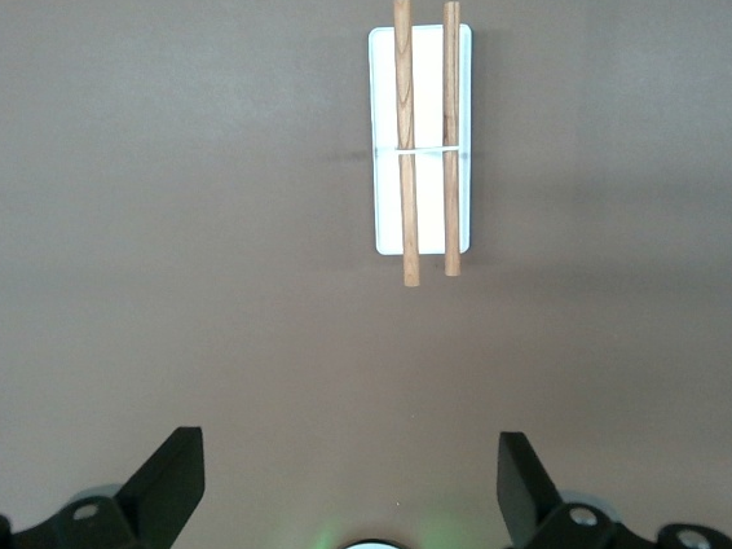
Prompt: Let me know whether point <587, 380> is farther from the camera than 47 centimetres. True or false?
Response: true

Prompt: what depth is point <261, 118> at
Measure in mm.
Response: Looks like 556 millimetres.

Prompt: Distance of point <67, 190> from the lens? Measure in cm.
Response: Maybe 59.7 centimetres.

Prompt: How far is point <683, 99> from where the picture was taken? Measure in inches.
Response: 20.1 inches, roughly.

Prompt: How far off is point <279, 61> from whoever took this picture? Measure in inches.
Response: Somewhere near 21.2 inches.

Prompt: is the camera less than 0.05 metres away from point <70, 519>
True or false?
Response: false

